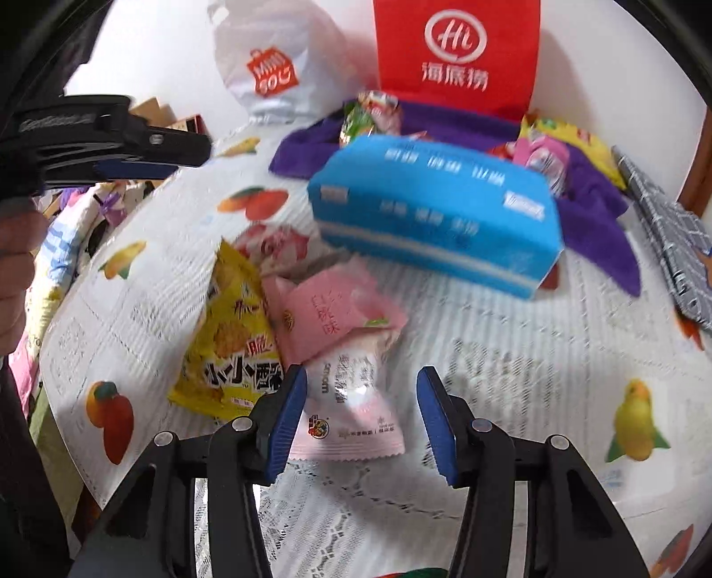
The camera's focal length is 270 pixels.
whats closer to the camera pixel [351, 242] or pixel [391, 326]
=> Pixel [391, 326]
Let me know the depth of pixel [273, 439]. Give it in inches.
=> 2.7 inches
Camera distance of the blue box at [435, 213]? Give it in inches.
=> 5.4 inches
Locate a small pale pink snack packet and estimate the distance from the camera (inches).
=> [351, 409], 4.4 inches
Find a pink square packet. Give the pixel, then the depth in inches.
=> [329, 311], 5.1 inches
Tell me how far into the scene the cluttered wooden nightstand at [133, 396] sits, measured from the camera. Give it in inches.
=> No cluttered wooden nightstand in view, so I can't say.
